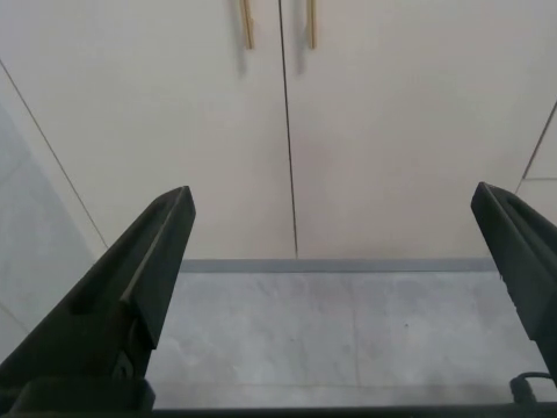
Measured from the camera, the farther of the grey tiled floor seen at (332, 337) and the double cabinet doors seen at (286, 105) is the grey tiled floor.
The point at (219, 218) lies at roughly 74.7 cm from the camera.
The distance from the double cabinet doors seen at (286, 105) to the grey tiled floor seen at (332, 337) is 48.5 cm.
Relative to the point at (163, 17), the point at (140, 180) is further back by 19.2 cm.
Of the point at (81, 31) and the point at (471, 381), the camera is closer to the point at (81, 31).
